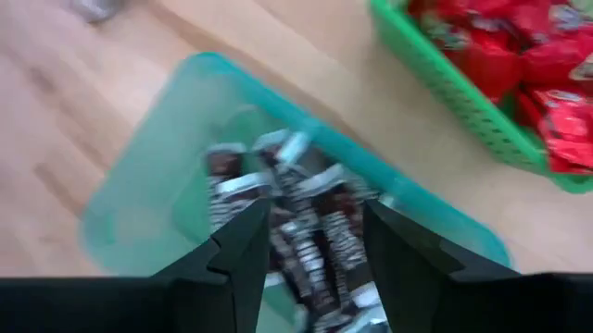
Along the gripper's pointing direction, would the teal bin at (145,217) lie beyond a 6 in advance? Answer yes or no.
No.
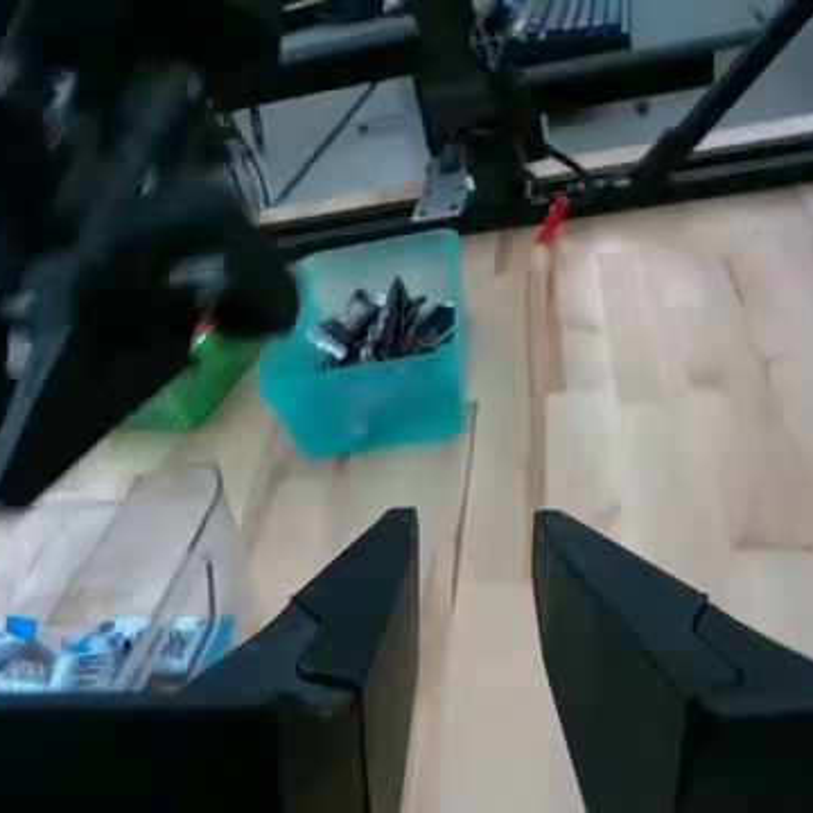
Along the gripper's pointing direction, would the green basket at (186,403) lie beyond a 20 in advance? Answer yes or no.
No.
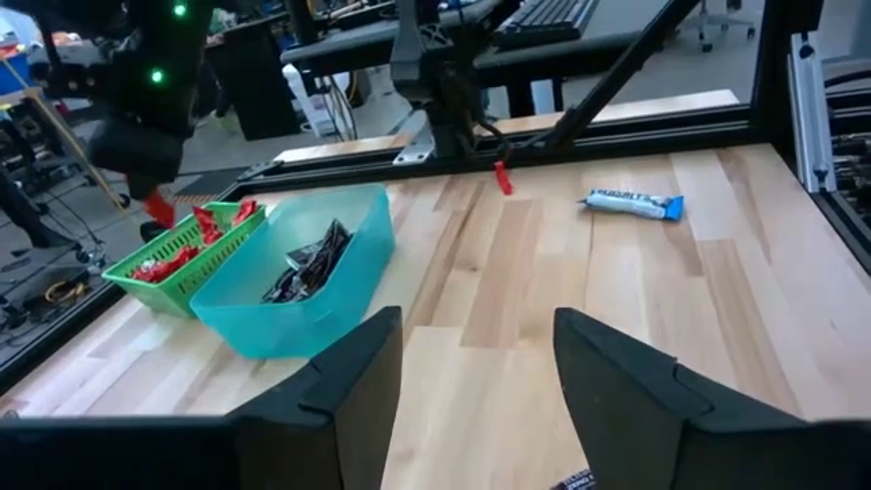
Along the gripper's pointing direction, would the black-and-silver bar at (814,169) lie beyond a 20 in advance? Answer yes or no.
No.
